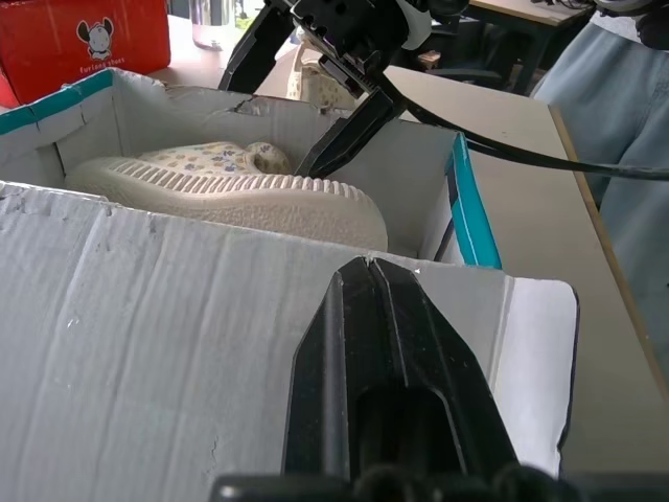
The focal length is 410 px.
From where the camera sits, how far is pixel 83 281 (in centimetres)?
11.4

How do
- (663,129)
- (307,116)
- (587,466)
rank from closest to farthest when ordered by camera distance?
(587,466)
(307,116)
(663,129)

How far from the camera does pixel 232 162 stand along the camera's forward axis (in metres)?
0.212

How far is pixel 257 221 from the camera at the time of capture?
18.6 centimetres

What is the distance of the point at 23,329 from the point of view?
0.110m

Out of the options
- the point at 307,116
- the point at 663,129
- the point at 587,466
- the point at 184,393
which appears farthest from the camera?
the point at 663,129

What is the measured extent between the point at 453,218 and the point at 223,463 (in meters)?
0.144

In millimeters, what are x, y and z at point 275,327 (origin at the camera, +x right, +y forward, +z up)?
(-14, 105, -19)

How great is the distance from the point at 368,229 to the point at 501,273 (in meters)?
0.079

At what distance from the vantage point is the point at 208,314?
0.108 meters

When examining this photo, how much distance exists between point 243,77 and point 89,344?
186mm

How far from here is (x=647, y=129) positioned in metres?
0.659

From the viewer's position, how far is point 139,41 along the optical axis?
1.541 ft

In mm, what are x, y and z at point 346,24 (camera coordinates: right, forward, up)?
(7, 201, 112)

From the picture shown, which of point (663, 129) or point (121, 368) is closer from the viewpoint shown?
point (121, 368)

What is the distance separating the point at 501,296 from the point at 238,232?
7.7cm

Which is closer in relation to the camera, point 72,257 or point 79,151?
point 72,257

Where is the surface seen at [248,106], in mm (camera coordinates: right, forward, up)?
(-45, 221, 79)

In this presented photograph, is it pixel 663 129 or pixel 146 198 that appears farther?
pixel 663 129

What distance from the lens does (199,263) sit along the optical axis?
11.3 centimetres

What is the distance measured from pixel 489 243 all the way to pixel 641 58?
748mm

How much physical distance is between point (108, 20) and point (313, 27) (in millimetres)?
342

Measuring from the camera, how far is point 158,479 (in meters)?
0.097
